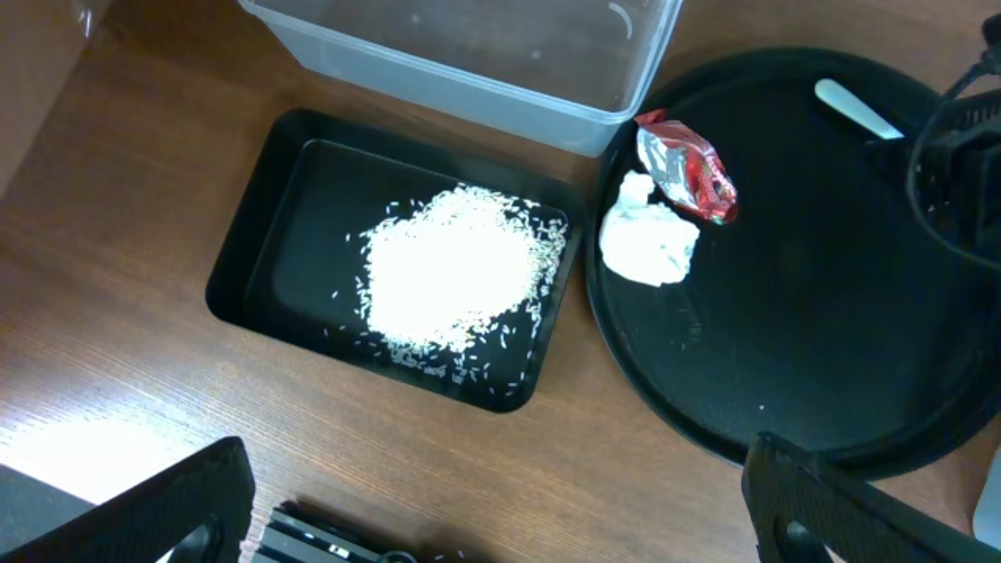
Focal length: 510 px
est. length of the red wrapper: 113 millimeters
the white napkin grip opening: 75 millimeters
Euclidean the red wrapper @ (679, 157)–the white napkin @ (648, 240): 72 millimeters
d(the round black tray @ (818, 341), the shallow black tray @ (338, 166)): 434 millimeters
